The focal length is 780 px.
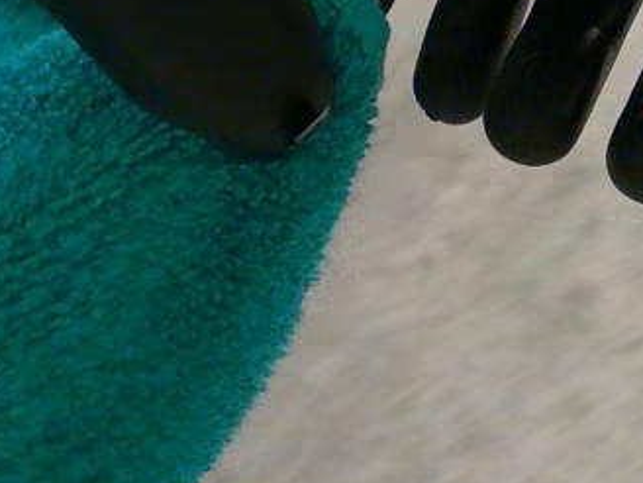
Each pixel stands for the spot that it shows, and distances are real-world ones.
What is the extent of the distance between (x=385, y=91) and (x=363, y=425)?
9.29 inches

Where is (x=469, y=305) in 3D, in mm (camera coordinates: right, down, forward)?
(100, 42, 515)

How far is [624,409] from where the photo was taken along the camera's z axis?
1.547ft

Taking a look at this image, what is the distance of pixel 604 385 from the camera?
478 millimetres

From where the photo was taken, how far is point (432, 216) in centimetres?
53.4

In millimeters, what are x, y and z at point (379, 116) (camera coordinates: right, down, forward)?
(43, -91, 560)

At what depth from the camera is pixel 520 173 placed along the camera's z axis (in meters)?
0.518

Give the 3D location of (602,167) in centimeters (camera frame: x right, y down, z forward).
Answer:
(18.9, -4.9, 49.9)

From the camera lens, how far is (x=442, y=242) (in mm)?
529

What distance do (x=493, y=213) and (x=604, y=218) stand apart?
0.245ft

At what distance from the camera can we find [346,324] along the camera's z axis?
0.542 m

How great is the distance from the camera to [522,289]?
0.505 meters

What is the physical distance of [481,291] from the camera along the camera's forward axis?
0.514 meters

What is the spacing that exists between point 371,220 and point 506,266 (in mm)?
101

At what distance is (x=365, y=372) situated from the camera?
53.2 centimetres

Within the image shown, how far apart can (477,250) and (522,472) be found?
145 millimetres
